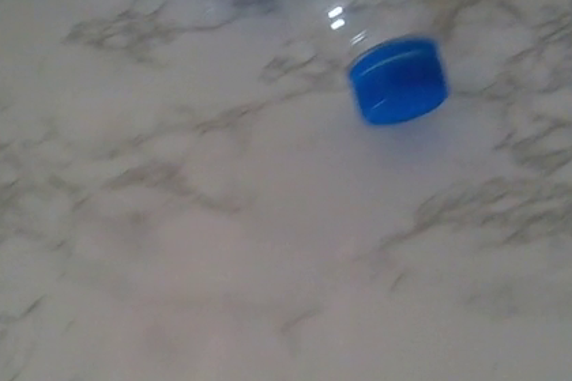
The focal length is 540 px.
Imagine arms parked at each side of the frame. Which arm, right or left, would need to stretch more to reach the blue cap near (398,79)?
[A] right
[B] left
B
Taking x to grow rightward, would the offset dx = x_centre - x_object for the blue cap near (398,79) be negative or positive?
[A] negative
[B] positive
A
